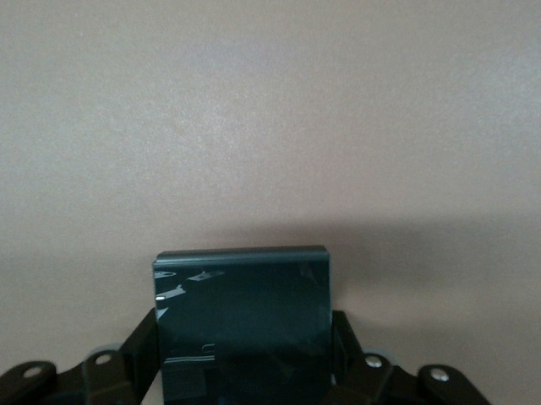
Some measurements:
Estimate the extra distance from the camera to the spot at (19, 220) compared with the spot located at (242, 294). Report lengths in centimetres. Answer in a sentence. My estimate is 2.2 cm.
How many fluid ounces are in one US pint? 16 fluid ounces
How far is the spot at (179, 40) from me, looking through this camera? Report lengths in centimetres. Tell me briefly. Estimated at 14.9 cm.
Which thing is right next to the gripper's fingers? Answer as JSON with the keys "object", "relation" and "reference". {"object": "dark glossy rectangular object", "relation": "next to", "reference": "gripper fingers"}
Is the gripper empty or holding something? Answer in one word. Holding
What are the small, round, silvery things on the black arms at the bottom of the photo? Screw or bolt heads
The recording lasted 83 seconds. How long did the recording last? The recording lasted 83 seconds.
